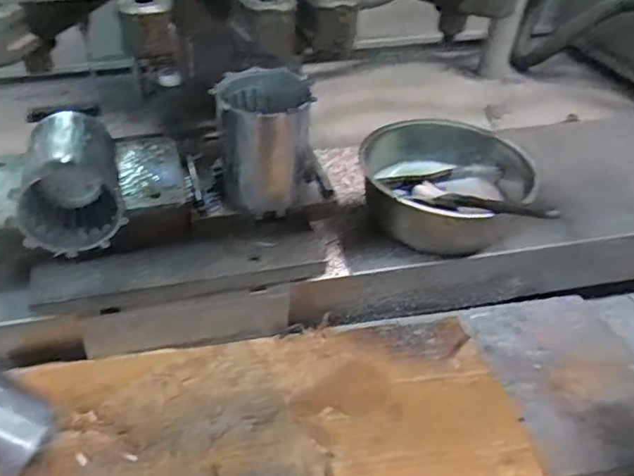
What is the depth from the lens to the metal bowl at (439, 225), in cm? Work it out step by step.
Edges: (364, 186), (539, 186)
Real size across the line of sight: about 20.1 cm
Size in the image = 539 - 364 = 175 px
Focal length: about 560 px
Distance = focal length * real size / size in the image = 560 * 20.1 / 175 = 64.3 cm
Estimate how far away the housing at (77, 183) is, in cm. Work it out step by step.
Edges: (70, 110), (70, 257)
Real size across the line of sight: about 14.4 cm
Size in the image = 257 - 110 = 147 px
Distance = focal length * real size / size in the image = 560 * 14.4 / 147 = 54.9 cm
